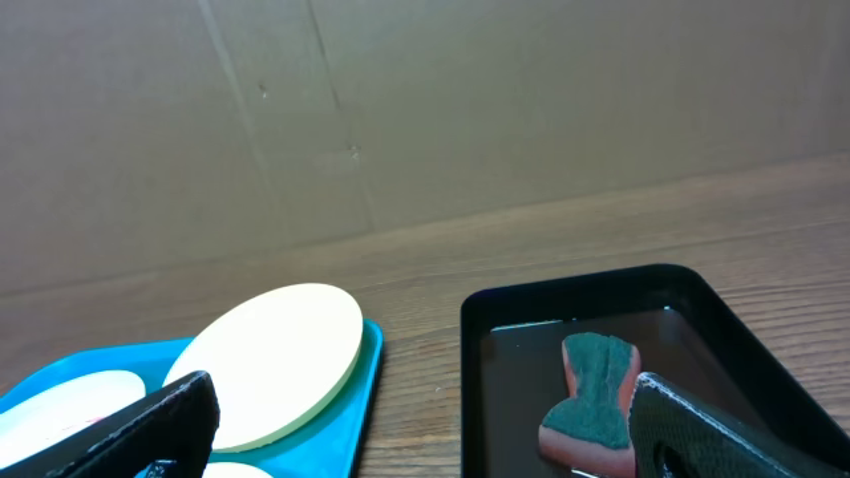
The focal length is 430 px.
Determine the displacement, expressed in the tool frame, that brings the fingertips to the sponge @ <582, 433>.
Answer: 9.2 cm to the right; 13.3 cm down; 10.5 cm forward.
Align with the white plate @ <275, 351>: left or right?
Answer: Left.
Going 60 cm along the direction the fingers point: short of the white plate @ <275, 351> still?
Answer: No.
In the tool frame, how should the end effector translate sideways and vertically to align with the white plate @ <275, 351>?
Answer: 14.2 cm to the left; 20.1 cm down.
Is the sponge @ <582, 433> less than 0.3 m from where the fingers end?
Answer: Yes.
